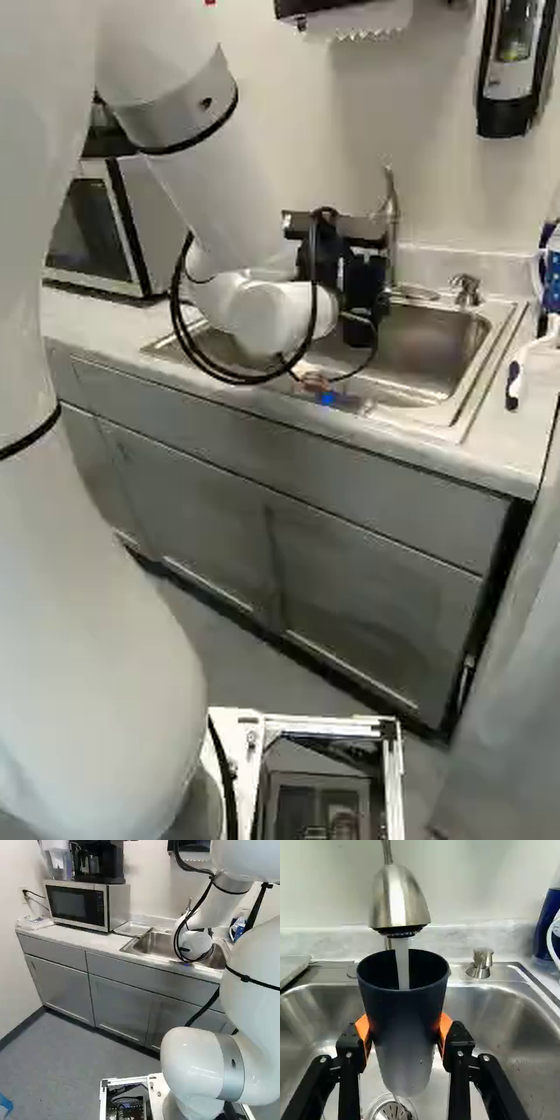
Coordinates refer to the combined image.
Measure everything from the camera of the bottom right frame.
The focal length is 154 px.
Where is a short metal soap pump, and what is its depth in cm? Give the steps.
Position in the image: (481, 963)
Edges: (476, 977), (482, 947)
Size in the image = sqrt((482 - 476)^2 + (977 - 947)^2) = 31 px
Real size ≈ 6.7 cm
Depth = focal length * real size / size in the image = 154 * 6.7 / 31 = 33.3 cm
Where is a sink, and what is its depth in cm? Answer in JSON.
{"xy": [506, 1021], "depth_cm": 33.2}
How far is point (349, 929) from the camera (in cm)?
42.3
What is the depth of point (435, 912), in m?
0.400
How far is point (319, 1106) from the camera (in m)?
0.105
